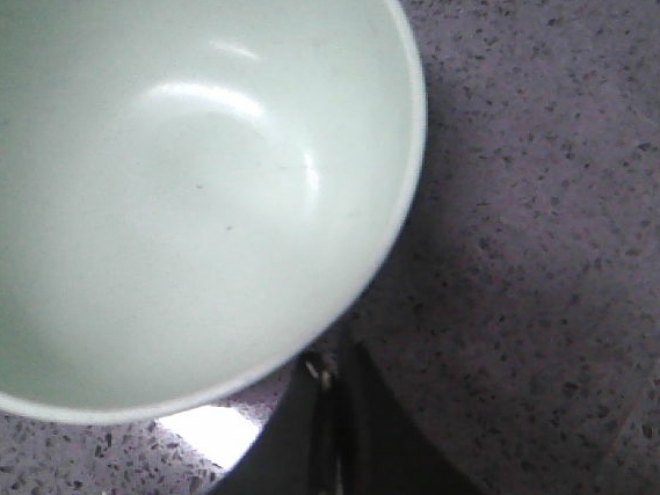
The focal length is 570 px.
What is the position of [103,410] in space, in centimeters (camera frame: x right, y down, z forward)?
(-4.2, 3.1, 10.8)

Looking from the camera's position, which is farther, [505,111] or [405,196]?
[505,111]

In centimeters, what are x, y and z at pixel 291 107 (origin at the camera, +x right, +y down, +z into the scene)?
(-1.2, -4.4, 17.6)

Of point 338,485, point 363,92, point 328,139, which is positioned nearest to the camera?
point 338,485

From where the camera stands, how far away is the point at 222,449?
158 millimetres

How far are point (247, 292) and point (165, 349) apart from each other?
28 millimetres

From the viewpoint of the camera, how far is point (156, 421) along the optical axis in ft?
0.530

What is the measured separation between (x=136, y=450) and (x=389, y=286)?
84 mm

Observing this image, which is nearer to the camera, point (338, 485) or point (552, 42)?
point (338, 485)

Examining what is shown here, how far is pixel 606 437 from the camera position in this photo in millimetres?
151

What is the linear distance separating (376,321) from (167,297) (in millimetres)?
60

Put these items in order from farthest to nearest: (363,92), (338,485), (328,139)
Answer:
(328,139) → (363,92) → (338,485)

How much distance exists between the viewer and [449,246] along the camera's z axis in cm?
16.8

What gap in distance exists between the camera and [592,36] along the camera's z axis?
7.13 inches

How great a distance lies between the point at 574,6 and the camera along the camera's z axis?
0.185 meters

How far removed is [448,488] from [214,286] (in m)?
0.109

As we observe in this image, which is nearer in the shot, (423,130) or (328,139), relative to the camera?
(423,130)

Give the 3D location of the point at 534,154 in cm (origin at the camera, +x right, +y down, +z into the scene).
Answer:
(6.2, -2.8, 17.3)

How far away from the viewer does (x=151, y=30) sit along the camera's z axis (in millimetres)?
176

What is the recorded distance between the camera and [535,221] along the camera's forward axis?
0.549 ft

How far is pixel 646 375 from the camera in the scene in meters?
0.154

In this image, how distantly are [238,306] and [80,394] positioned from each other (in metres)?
0.052

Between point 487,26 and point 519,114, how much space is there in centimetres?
3.3
